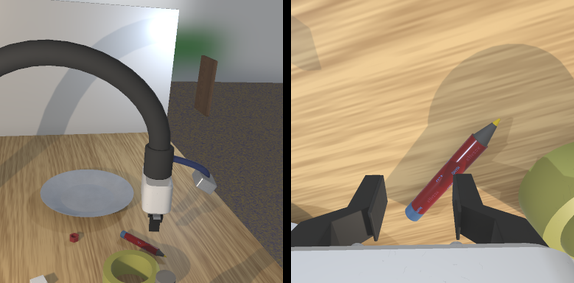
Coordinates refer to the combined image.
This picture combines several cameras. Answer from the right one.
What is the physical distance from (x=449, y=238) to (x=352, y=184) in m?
0.120

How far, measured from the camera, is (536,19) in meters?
0.133

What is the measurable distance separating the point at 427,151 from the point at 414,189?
4.2 cm

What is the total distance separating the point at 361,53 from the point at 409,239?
0.187 m

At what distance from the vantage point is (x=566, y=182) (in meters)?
0.152

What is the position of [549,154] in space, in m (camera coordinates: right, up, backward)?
(0.100, -0.011, -0.179)

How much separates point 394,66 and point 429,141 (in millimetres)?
63

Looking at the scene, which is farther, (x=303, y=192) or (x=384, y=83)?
(x=303, y=192)

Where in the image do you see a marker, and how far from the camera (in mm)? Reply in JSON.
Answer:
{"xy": [449, 169], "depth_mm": 169}

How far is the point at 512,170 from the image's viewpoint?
18.9 centimetres

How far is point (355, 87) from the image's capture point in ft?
0.493

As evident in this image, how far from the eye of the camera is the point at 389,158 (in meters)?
0.179

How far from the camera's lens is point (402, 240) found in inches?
8.99

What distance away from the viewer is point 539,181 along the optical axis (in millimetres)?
172

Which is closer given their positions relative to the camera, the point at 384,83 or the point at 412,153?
the point at 384,83

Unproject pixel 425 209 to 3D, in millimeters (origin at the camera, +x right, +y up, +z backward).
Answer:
(-6, -60, -186)

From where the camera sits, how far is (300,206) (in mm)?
201
